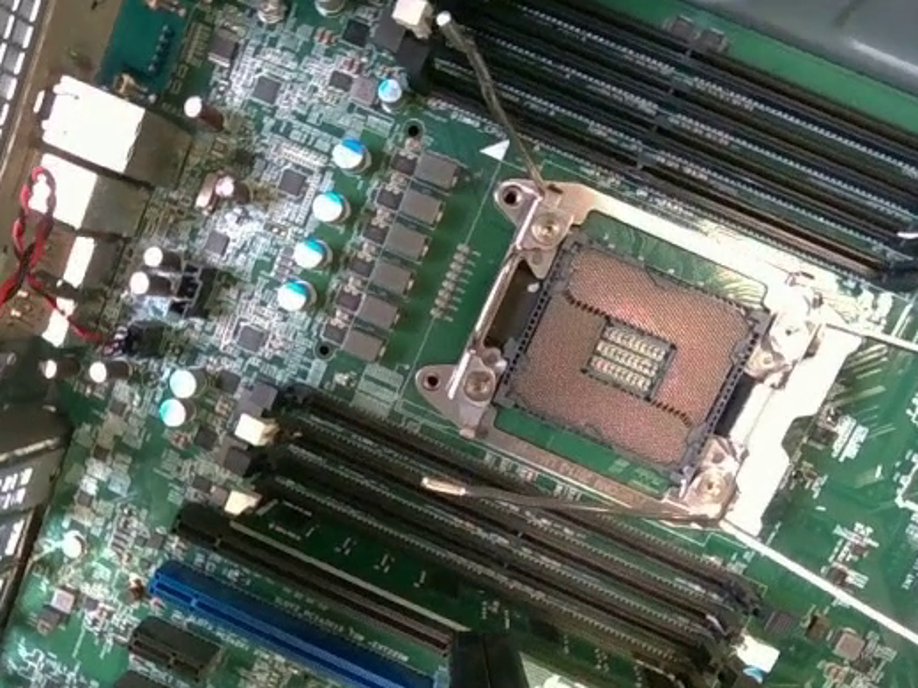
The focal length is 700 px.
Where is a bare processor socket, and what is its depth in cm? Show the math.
Position in the image: (625, 354)
Edges: (531, 317), (727, 397)
Size in pixels = sqrt((727 - 531)^2 + (397 - 317)^2) = 212 px
Physical size: about 5.8 cm
Depth = focal length * physical size / size in pixels = 700 * 5.8 / 212 = 19.2 cm
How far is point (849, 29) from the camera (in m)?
0.167
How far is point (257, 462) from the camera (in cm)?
19.4
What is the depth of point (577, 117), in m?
0.188
